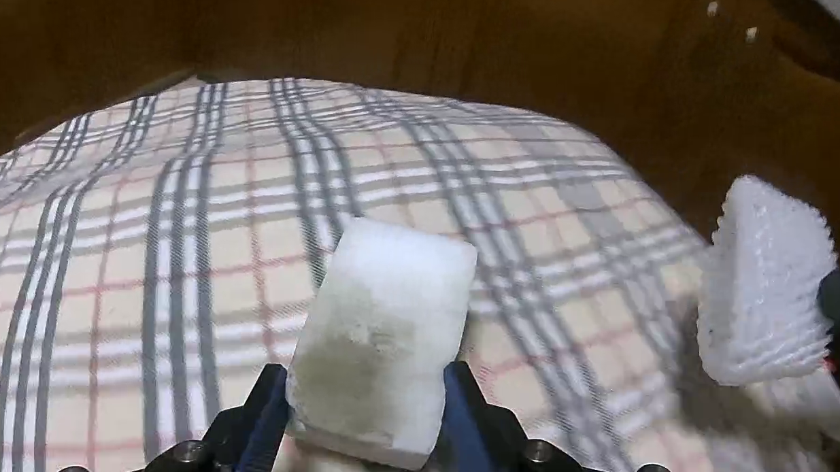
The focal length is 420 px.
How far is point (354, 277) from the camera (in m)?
0.135
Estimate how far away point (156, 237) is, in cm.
19.1
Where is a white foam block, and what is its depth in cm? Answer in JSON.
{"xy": [383, 325], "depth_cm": 12.5}
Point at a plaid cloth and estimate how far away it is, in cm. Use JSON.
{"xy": [104, 288], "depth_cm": 17.1}
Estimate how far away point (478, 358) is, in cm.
16.4
